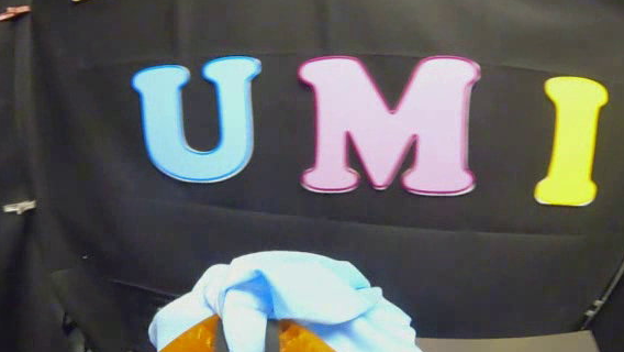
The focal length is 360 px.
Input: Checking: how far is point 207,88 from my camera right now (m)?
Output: 0.749 m
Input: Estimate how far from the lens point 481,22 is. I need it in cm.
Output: 59.4 cm
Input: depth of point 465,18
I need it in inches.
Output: 23.6 in
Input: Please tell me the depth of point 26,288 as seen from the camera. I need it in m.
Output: 0.888 m
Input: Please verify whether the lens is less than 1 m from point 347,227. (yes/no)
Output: yes
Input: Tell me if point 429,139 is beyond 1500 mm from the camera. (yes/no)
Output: no
